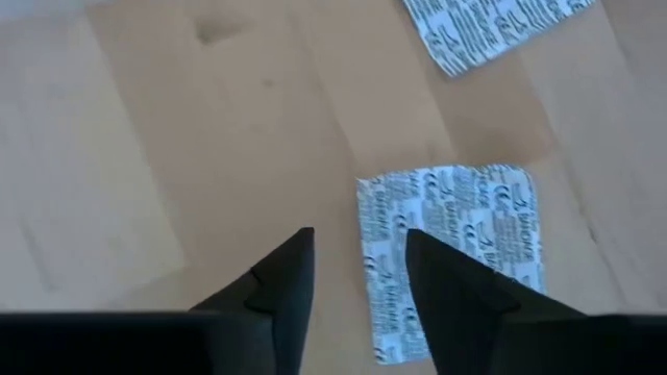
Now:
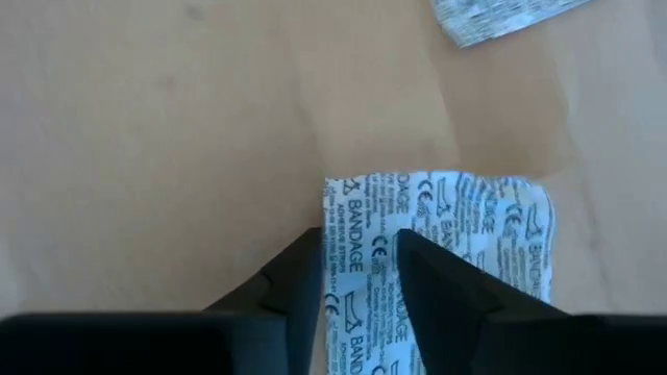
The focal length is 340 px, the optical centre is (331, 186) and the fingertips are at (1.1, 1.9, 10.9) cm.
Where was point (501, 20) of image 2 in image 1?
[482, 51]
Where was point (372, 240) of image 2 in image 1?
[393, 218]
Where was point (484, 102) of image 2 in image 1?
[473, 113]
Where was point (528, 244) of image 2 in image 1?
[517, 213]
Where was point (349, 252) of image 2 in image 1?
[378, 227]
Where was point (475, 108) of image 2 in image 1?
[466, 118]
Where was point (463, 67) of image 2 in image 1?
[454, 90]
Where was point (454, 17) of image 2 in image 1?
[445, 55]
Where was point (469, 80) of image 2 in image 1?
[460, 99]
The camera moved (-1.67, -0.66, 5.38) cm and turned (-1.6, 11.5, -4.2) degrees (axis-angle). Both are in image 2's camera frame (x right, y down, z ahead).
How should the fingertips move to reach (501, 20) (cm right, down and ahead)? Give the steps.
Match in image 1: (482, 51)
Lens distortion: small
Without the rotation = (482, 51) rotated by (1.6, -11.5, 4.2) degrees = (416, 58)
Disparity in x = 416 - 501 = -85 px
Pixels from centre = 416 - 331 = 85 px
Depth = (focal length × move right - pixels from centre × move ahead) / disparity = (340 × (-1.67) - 85 × 5.38) / (-85) = (-567.8 - 457.3) / (-85) = -1025.1 / (-85) = 12.1 cm
Right of the camera = (x - centre x) × depth / focal length = (501 - 331) × 12.1 / 340 = 6.0 cm
Down from the camera = (y - centre y) × depth / focal length = (20 - 186) × 12.1 / 340 = -5.9 cm
Offset = (right, down, depth) - fingertips = (6.0, -5.9, 12.1) - (1.1, 1.9, 10.9) = (4.9, -7.8, 1.2) cm
Between the fingers? no
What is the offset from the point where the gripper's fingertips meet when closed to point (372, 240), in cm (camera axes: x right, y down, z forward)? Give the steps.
Match in image 1: (393, 218)
Lens distortion: small
Without the rotation = (393, 218) rotated by (1.6, -11.5, 4.2) degrees = (322, 210)
Disparity in x = 322 - 372 = -50 px
Pixels from centre = 322 - 331 = -9 px
Depth = (focal length × move right - pixels from centre × move ahead) / disparity = (340 × (-1.67) - (-9) × 5.38) / (-50) = (-567.8 - (-48.42)) / (-50) = -519.38 / (-50) = 10.4 cm
Right of the camera = (x - centre x) × depth / focal length = (372 - 331) × 10.4 / 340 = 1.3 cm
Down from the camera = (y - centre y) × depth / focal length = (240 - 186) × 10.4 / 340 = 1.7 cm
Offset = (right, down, depth) - fingertips = (1.3, 1.7, 10.4) - (1.1, 1.9, 10.9) = (0.2, -0.2, -0.5) cm
Between the fingers? yes
